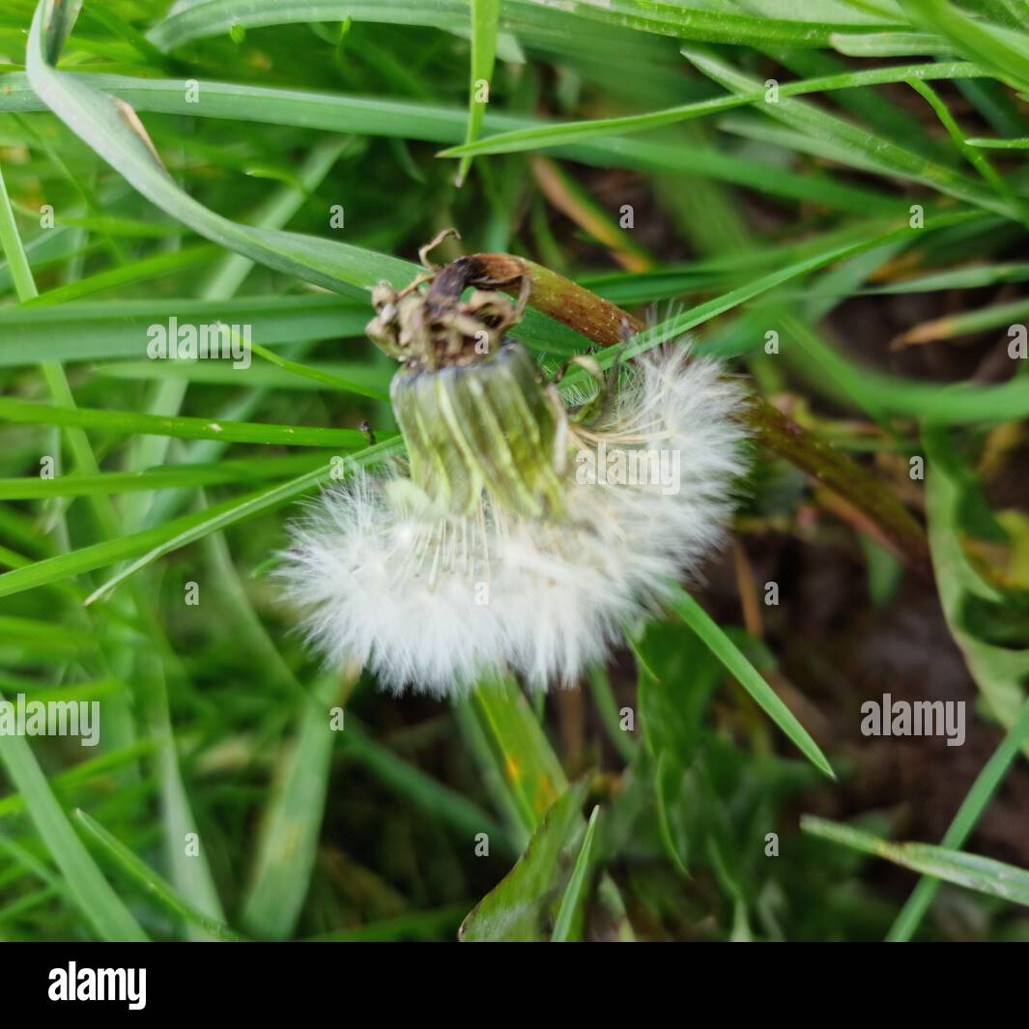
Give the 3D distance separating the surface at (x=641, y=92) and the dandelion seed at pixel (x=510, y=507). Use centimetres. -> 4.3 cm.
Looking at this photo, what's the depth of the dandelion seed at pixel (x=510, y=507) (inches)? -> 4.1 in.
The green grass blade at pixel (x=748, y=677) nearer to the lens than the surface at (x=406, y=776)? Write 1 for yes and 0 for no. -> 1
